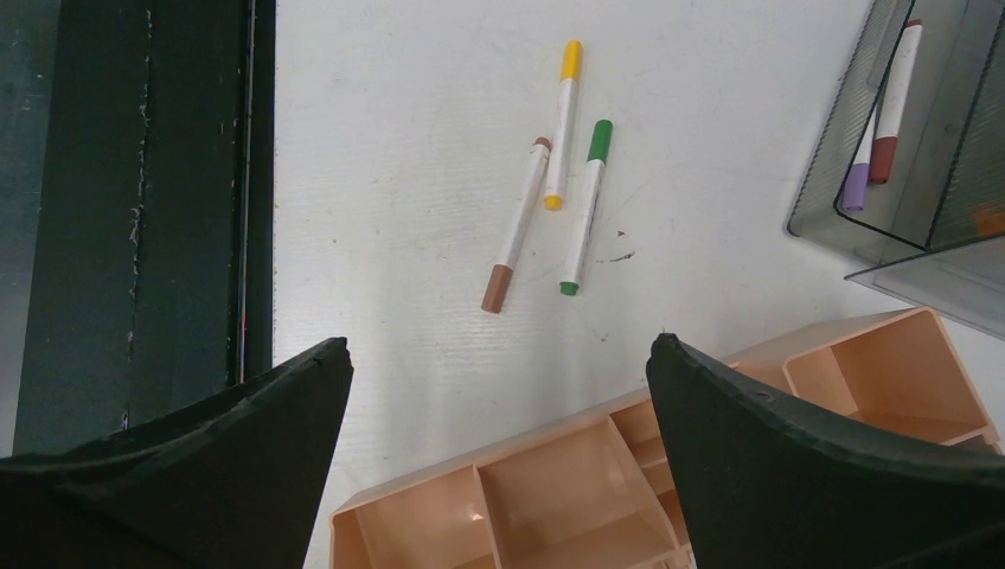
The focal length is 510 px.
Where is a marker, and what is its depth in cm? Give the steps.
Pixel: (601, 130)
Edges: (567, 294), (606, 120)
Size in the image = √((606 − 567)² + (294 − 120)²) = 178 px
Actual size ≈ 12.4 cm
Depth = focal length × actual size ÷ size in the image = 510 × 12.4 ÷ 178 = 35.5 cm
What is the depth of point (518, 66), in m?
0.364
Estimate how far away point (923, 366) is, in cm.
26.1
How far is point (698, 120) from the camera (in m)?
0.360
